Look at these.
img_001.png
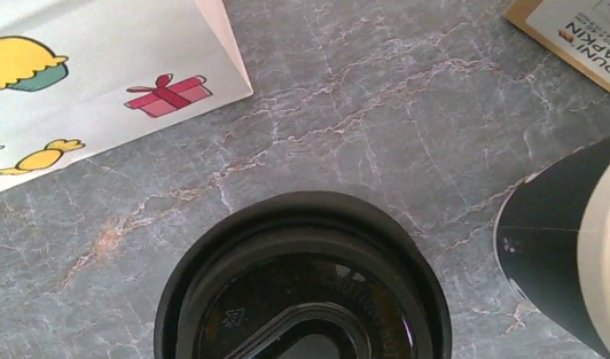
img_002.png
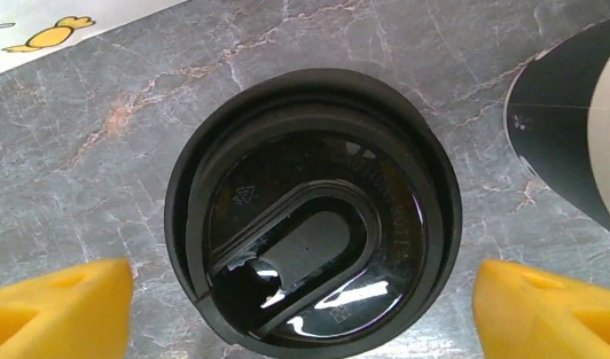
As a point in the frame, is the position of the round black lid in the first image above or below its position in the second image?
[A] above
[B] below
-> B
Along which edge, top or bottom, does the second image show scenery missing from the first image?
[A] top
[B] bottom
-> B
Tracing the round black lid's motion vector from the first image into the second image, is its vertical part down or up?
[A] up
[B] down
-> A
